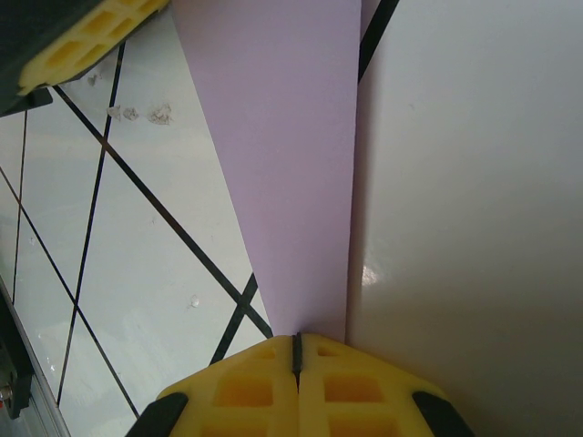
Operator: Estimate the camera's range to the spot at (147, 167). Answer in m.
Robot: Looks like 0.135 m.
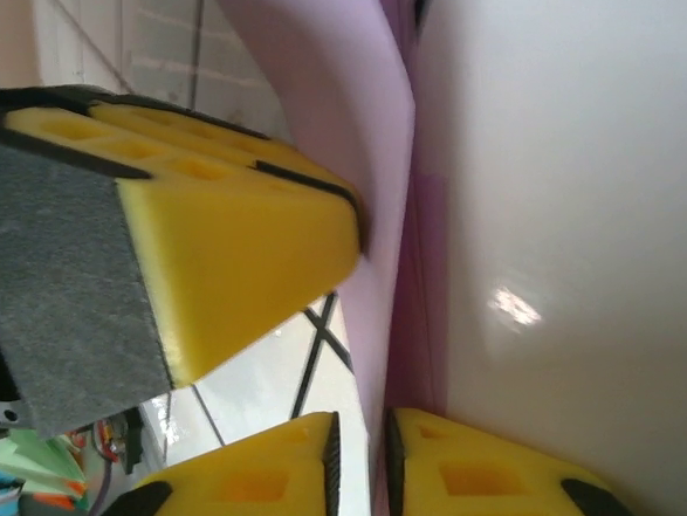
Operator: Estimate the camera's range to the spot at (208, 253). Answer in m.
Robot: Looks like 0.070 m.
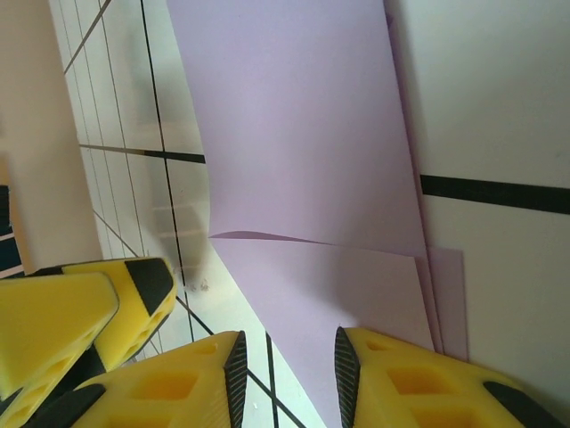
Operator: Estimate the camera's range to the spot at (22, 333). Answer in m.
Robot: Looks like 0.107 m.
